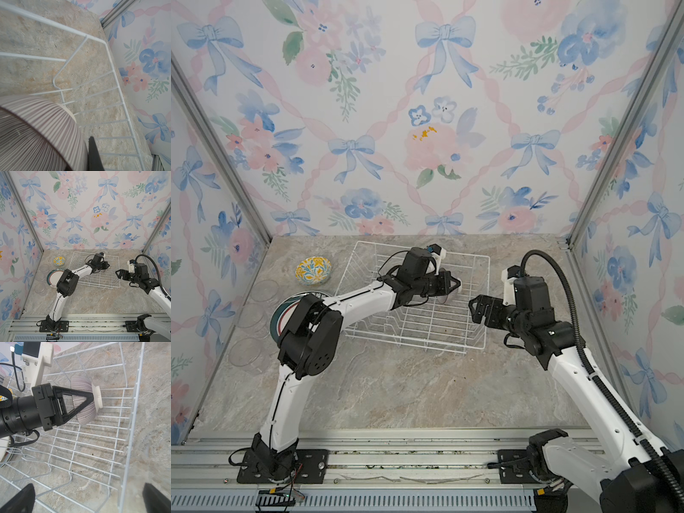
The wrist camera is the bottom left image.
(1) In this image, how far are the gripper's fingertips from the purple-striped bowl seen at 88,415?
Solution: 0.17 metres
